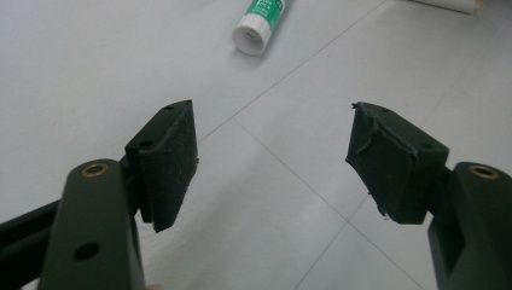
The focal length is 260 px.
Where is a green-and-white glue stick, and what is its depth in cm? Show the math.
Position in the image: (255, 28)
Endpoints: (245, 16), (273, 30)
Size in the image = √((273 - 245)² + (30 - 16)²) = 31 px
Real size ≈ 2.2 cm
Distance from the camera = focal length × real size / size in the image = 260 × 2.2 / 31 = 18.5 cm
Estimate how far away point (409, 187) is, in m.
0.08
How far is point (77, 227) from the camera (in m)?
0.06
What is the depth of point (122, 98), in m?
0.17
